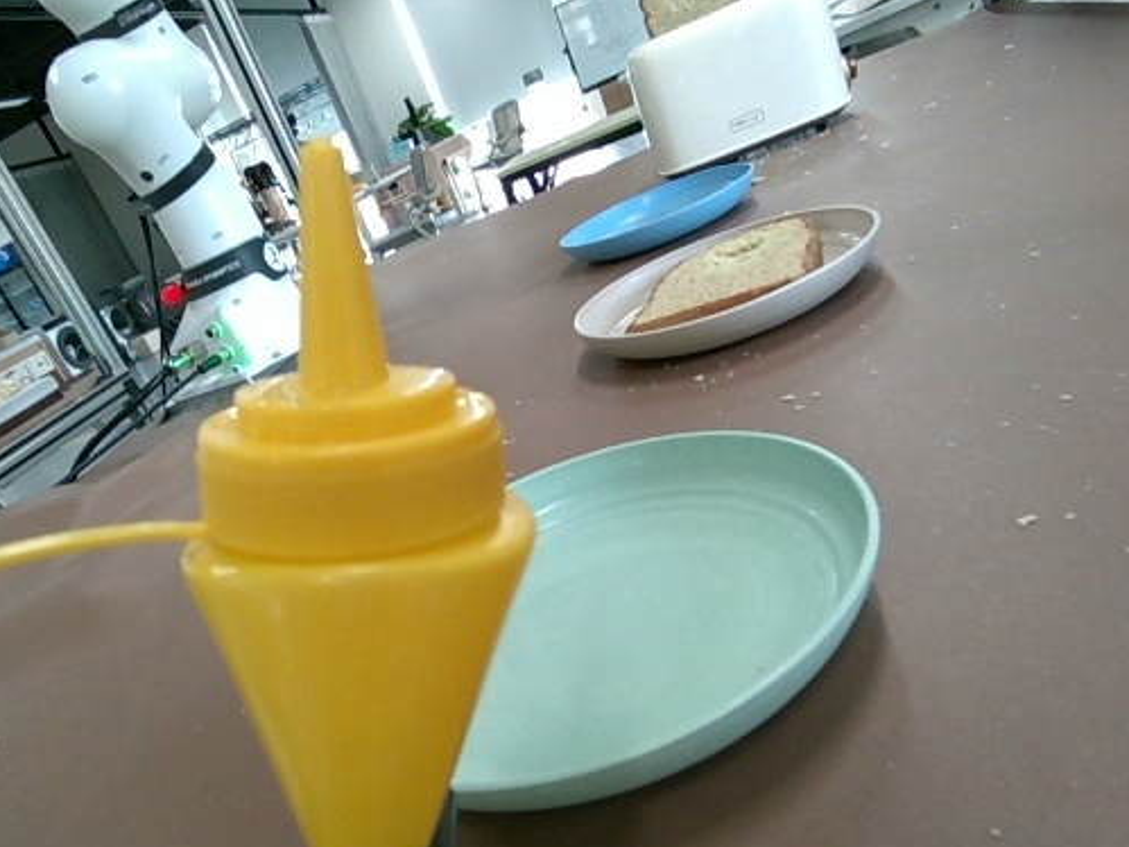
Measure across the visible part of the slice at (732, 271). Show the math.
True size ≈ 11.7 cm
Opposite edges: (640, 310), (818, 236)
Size in the image = sqrt((818 - 640)^2 + (310 - 236)^2) = 193 px
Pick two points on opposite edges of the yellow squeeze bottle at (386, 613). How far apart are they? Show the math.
True size ≈ 4.0 cm
Opposite edges: (184, 560), (495, 643)
Size in the image = sqrt((495 - 184)^2 + (643 - 560)^2) = 322 px
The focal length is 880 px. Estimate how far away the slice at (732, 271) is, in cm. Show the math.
Distance = focal length * true size / size in the image = 880 * 11.7 / 193 = 53.3 cm
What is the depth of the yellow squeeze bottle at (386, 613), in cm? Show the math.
Distance = focal length * true size / size in the image = 880 * 4.0 / 322 = 10.9 cm
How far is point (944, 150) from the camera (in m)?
0.686
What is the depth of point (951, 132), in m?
0.723
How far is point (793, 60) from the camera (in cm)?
94.2
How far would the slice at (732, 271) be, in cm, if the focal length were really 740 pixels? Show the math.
Distance = focal length * true size / size in the image = 740 * 11.7 / 193 = 44.9 cm
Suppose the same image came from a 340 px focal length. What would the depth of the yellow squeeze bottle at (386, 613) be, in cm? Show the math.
Distance = focal length * true size / size in the image = 340 * 4.0 / 322 = 4.2 cm
